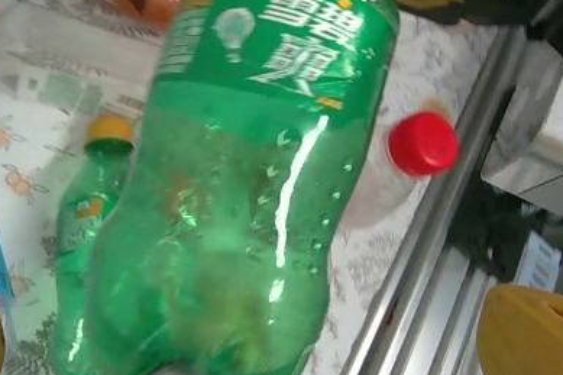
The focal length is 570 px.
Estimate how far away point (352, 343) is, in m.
0.416
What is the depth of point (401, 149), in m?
0.280
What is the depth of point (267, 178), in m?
0.124
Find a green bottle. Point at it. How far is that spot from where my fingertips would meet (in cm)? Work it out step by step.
Where the fingertips would meet: pixel (239, 318), depth ~ 9.3 cm
Green bottle: pixel (249, 178), depth ~ 12.5 cm
Ahead = object depth - fingertip depth = 12.5 - 9.3 = 3.2 cm
Right of the fingertips ~ 0.3 cm
Down from the fingertips ~ -1.9 cm
Straight-line distance = sqrt(ahead**2 + right**2 + down**2) = sqrt(3.2**2 + 0.3**2 + (-1.9)**2) = 3.7 cm
